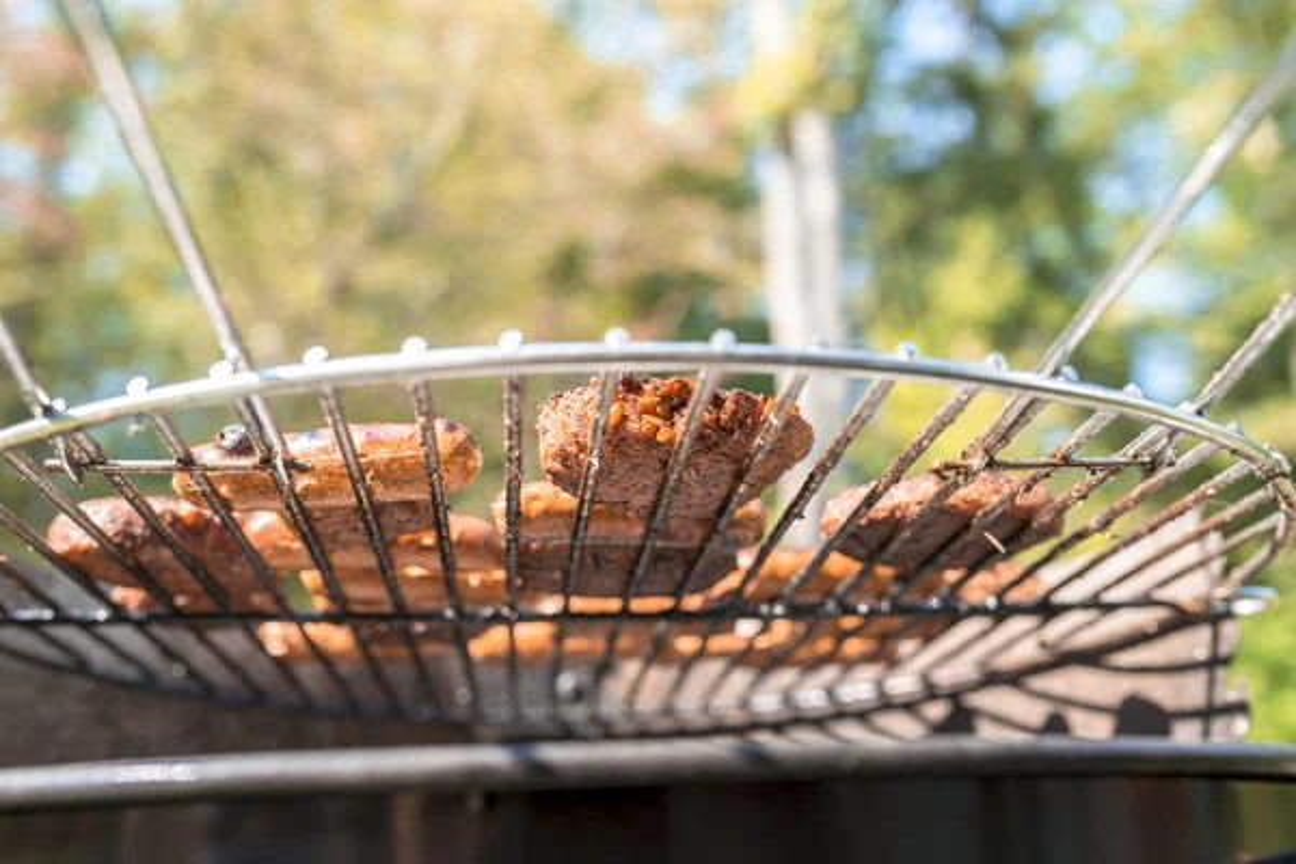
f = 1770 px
[INFO] length (the grilled food on grate near (329, 467)): 0.100 metres
[INFO] the grilled food on grate near (329, 467) depth from viewpoint: 0.560 metres
